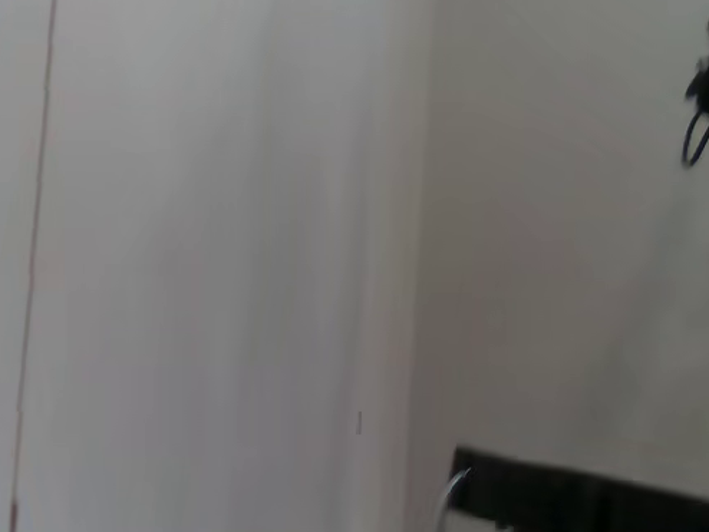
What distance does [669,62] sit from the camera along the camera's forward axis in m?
1.44

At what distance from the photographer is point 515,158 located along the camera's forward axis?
4.852 feet

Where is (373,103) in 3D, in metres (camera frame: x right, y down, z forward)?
(0.026, -0.216, 1.156)

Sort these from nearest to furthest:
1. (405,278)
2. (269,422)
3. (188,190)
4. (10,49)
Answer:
(10,49) → (188,190) → (269,422) → (405,278)

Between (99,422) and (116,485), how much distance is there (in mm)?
51

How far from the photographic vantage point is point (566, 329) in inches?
56.47

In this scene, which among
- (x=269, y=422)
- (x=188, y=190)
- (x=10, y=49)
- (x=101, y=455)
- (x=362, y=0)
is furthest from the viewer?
(x=362, y=0)

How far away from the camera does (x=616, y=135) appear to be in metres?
1.45

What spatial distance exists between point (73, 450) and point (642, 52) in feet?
3.96

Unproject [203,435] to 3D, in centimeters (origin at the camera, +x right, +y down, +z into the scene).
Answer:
(-12.2, 13.7, 71.3)

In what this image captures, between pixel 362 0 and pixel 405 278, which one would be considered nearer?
pixel 362 0

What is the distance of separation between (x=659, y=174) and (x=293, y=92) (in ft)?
2.57

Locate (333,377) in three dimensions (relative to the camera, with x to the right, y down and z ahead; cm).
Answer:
(-2.5, 13.3, 103.4)

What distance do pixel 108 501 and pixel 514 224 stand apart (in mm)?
1009

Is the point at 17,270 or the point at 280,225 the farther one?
the point at 280,225

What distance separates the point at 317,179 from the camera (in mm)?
957

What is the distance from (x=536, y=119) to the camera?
1477mm

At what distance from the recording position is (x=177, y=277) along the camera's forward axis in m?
0.66

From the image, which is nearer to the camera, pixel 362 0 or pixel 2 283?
pixel 2 283

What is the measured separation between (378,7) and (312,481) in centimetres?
61.8

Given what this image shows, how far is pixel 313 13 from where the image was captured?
0.92 m

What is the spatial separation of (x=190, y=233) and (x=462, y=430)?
2.925 ft

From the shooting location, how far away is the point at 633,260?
1.42 metres
